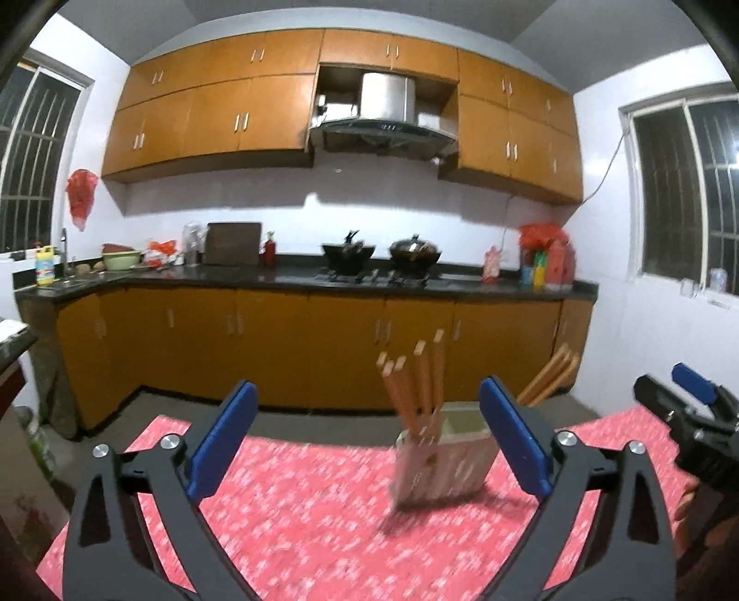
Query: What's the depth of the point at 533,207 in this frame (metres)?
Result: about 2.00 m
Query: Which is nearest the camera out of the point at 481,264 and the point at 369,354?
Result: the point at 369,354
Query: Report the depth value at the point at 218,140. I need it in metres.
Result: about 1.33 m
